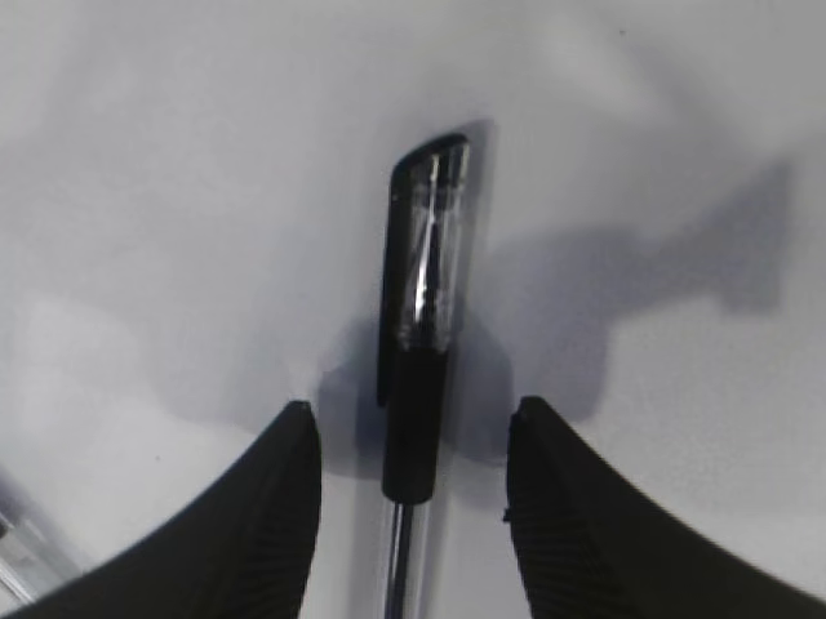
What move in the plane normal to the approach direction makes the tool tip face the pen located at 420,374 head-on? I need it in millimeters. 2 to the right / 11 up
